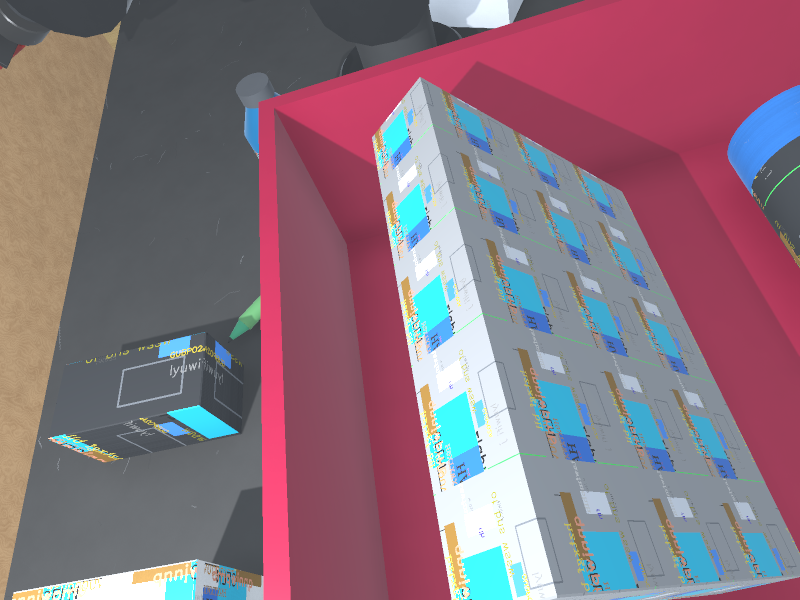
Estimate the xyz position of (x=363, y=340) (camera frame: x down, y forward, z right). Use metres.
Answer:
(0.035, 0.491, -0.031)

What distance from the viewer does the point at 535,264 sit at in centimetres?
30.9

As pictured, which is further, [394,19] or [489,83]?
[394,19]

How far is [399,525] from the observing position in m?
0.41

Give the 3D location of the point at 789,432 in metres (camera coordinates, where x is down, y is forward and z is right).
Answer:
(0.087, 0.377, 0.256)

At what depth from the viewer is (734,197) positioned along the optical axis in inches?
18.76

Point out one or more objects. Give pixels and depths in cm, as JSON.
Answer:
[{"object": "box", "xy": [149, 399], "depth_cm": 43.5}]

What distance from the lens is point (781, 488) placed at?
14.24 inches

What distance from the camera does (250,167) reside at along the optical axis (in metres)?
0.65

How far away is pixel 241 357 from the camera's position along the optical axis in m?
0.52

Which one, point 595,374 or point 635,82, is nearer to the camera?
point 595,374

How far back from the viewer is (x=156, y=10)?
0.89 m

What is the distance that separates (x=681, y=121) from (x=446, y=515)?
40.2 cm

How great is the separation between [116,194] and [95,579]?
521 mm

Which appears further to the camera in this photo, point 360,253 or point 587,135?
point 360,253

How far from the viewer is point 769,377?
0.40m

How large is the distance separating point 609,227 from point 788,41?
0.20 meters

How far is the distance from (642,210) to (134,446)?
0.47m
